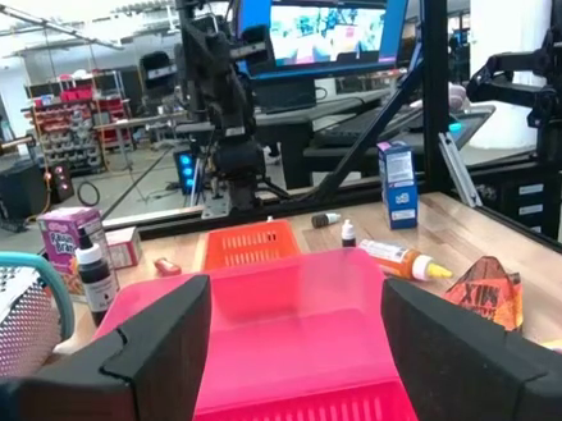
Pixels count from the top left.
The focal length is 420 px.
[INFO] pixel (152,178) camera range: 359 cm.
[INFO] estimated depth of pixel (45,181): 350 cm.
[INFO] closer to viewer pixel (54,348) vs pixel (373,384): Pixel (373,384).
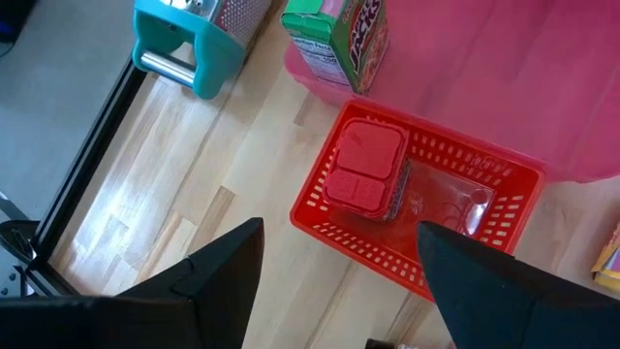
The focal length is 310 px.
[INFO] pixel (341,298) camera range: 29 cm.
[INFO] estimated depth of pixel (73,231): 40 cm.
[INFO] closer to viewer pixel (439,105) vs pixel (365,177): Pixel (365,177).
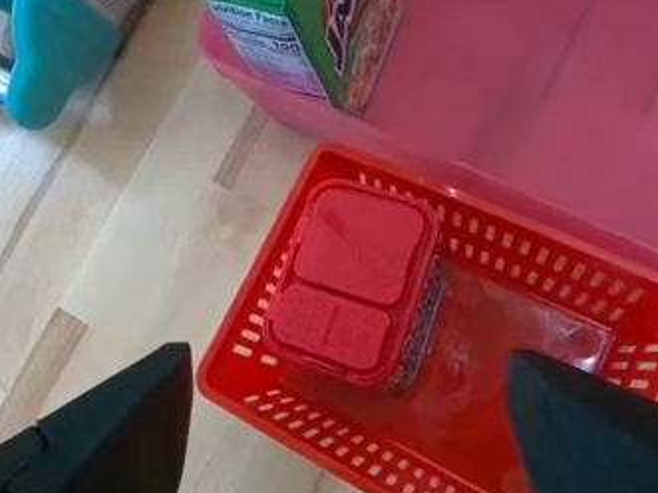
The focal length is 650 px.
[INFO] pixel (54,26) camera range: 30 cm.
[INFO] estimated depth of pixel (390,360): 21 cm.
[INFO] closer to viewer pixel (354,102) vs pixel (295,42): Pixel (295,42).
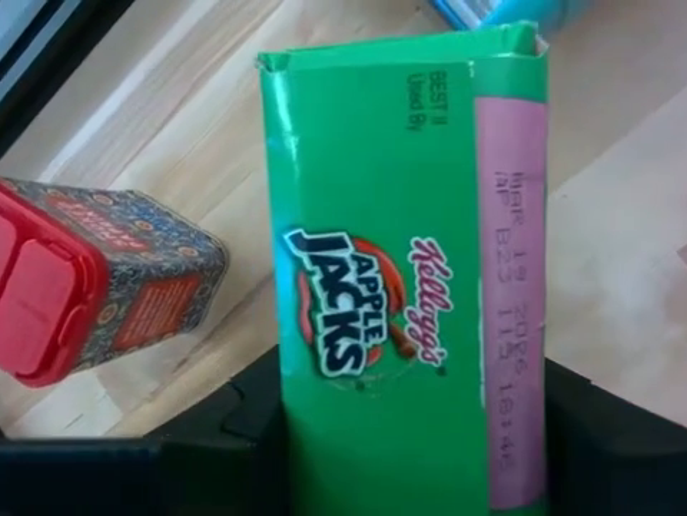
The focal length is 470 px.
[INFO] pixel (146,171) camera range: 21 cm.
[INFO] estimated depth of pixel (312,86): 6 cm.
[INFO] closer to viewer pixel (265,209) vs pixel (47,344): Pixel (47,344).
